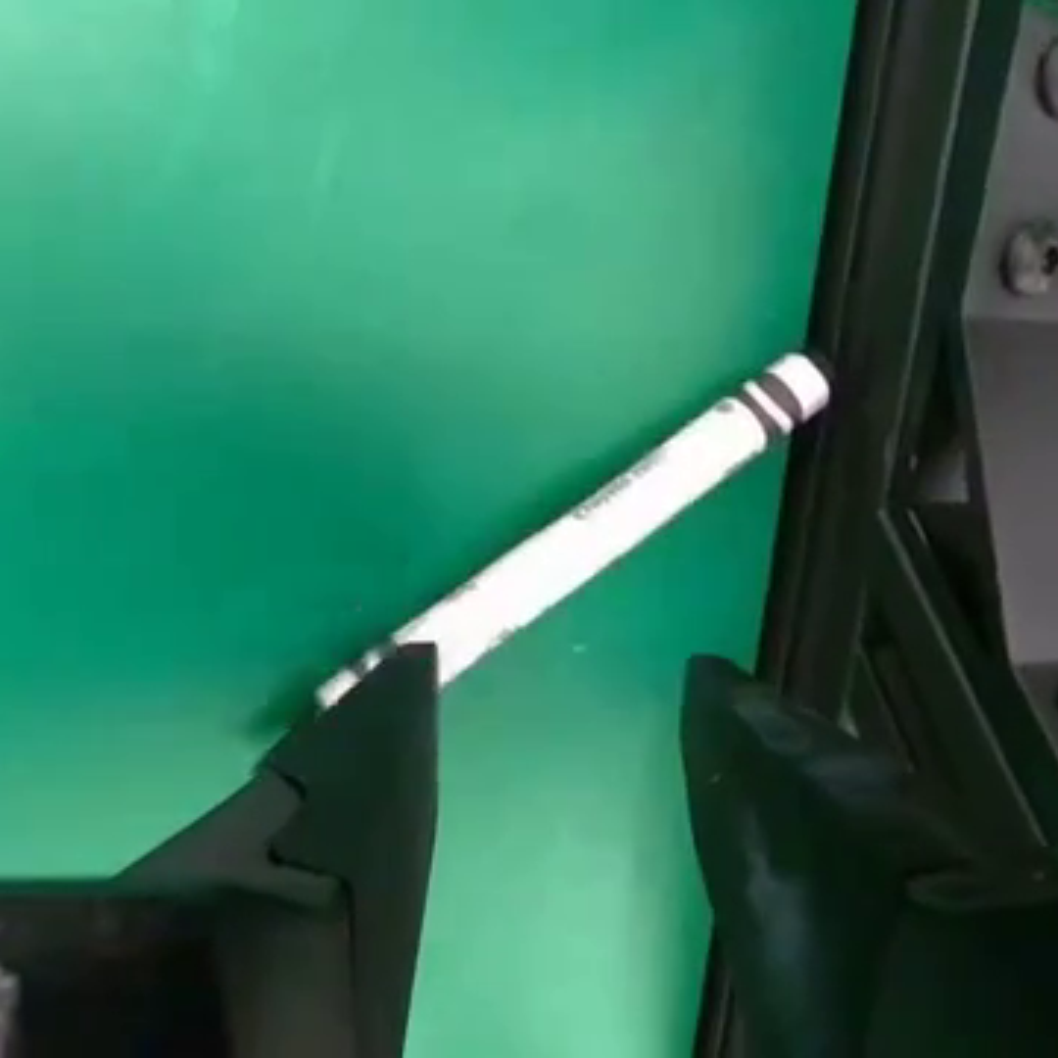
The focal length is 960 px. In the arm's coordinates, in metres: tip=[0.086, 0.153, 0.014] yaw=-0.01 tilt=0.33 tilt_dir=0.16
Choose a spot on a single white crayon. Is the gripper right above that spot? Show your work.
Single white crayon: at (577, 545)
Where the gripper would land: (507, 648)
Gap right in the image: about 0.008 m
Gap up in the image: about 0.013 m
Image right, in the arm's axes = (cos(yaw), sin(yaw)) = (cos(-0.01), sin(-0.01)) = (1.000, -0.010)
Image up, in the arm's axes = (-sin(yaw), cos(yaw)) = (0.010, 1.000)
Move = gap right * image right + gap up * image up = 0.008 * (1.000, -0.010) + 0.013 * (0.010, 1.000) = (0.008, 0.013) m
Goal = tip + move = (0.086, 0.153) + (0.008, 0.013) = (0.094, 0.166) m
Length of the move = sqrt(0.008^2 + 0.013^2) = 0.015 m
Lined up (within 0.02 m)? 0.015 < 0.02, so yes
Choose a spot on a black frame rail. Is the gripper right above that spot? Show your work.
Black frame rail: at (927, 442)
Where the gripper would land: (507, 648)
Gap right in the image: about 0.051 m
Gap up in the image: about 0.026 m
Image right, in the arm's axes = (cos(yaw), sin(yaw)) = (cos(-0.01), sin(-0.01)) = (1.000, -0.010)
Image up, in the arm's axes = (-sin(yaw), cos(yaw)) = (0.010, 1.000)
Move = gap right * image right + gap up * image up = 0.051 * (1.000, -0.010) + 0.026 * (0.010, 1.000) = (0.051, 0.025) m
Goal = tip + move = (0.086, 0.153) + (0.051, 0.025) = (0.137, 0.178) m
Length of the move = sqrt(0.051^2 + 0.025^2) = 0.057 m
Lined up (within 0.02 m)? 0.057 >= 0.02, so no
